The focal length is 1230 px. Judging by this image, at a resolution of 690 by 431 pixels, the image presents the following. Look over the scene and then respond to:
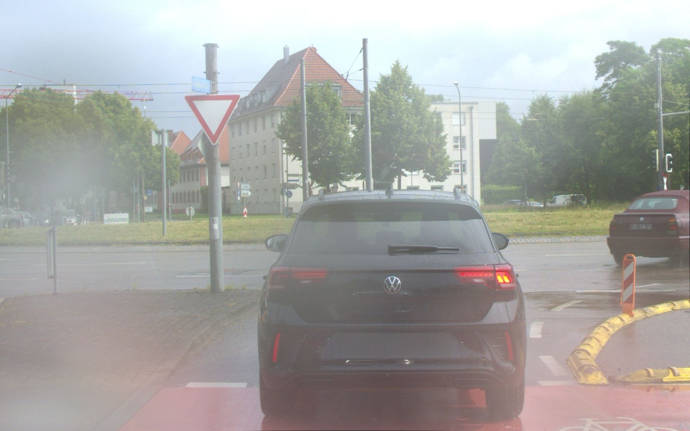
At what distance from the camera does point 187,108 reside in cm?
1804

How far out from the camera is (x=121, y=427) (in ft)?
26.1

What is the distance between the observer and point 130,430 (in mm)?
7899

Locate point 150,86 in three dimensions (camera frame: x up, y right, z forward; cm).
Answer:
(180, -280, 1792)

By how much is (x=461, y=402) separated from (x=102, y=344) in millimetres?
5023

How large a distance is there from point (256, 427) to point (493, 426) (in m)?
1.46

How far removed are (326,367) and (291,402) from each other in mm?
305

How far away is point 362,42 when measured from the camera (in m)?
18.2

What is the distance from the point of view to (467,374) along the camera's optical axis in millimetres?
7468

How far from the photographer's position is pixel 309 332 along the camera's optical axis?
25.0 ft

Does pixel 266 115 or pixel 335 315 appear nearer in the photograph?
pixel 335 315

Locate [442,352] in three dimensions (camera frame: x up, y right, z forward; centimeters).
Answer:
(-87, 62, 760)

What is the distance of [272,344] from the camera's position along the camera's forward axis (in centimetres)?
762

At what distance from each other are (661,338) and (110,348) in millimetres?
6591

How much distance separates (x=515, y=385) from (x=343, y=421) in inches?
42.0

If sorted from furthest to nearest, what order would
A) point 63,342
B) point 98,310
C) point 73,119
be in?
point 73,119, point 98,310, point 63,342

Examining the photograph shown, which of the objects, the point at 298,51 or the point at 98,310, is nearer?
the point at 98,310

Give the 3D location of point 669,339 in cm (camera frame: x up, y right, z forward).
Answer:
(-146, 376, 1414)

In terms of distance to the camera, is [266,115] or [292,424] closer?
[292,424]

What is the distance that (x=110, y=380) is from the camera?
10.1 metres

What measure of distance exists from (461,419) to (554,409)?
1.45 metres

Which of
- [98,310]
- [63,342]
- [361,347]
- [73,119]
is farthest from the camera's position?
[73,119]

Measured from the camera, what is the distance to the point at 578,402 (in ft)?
29.7
